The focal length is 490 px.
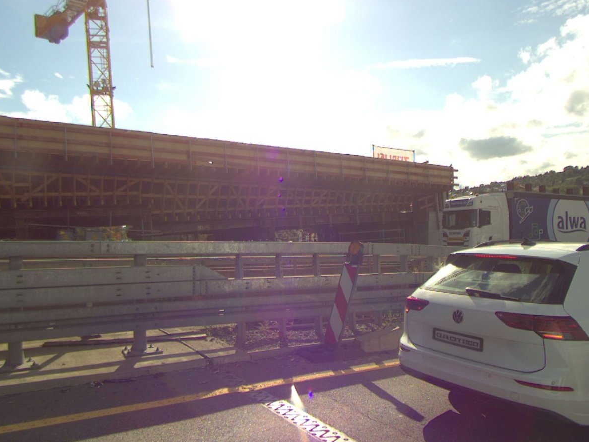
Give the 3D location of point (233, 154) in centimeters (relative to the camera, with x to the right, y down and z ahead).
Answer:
(-306, -318, 2436)

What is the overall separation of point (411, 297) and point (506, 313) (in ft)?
2.58

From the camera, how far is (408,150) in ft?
103

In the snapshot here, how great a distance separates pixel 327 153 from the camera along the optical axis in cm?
2760

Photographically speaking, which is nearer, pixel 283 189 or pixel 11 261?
pixel 11 261

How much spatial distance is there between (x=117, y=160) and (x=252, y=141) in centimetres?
671

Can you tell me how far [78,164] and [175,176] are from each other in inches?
179

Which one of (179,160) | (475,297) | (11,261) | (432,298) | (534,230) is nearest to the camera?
(475,297)

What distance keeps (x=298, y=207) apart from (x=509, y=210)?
11.6 meters

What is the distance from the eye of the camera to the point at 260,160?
2522 centimetres

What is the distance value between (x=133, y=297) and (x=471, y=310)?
155 inches

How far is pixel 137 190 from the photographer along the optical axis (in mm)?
23929

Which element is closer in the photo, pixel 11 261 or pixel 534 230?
pixel 11 261

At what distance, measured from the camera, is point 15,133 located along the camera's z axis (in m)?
19.1

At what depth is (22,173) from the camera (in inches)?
875

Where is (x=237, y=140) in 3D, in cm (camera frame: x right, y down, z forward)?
(-286, -385, 2448)

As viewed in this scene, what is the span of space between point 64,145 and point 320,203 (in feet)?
50.4

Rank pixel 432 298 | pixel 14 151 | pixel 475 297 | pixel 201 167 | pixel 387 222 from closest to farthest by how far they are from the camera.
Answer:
pixel 475 297 < pixel 432 298 < pixel 14 151 < pixel 201 167 < pixel 387 222

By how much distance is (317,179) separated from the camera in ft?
93.9

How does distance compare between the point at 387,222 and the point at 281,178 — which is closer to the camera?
the point at 281,178

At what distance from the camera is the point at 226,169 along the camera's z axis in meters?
25.0

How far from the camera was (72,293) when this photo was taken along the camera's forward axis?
5.27 metres

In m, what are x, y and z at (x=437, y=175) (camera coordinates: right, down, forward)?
(9.40, -2.83, 32.53)
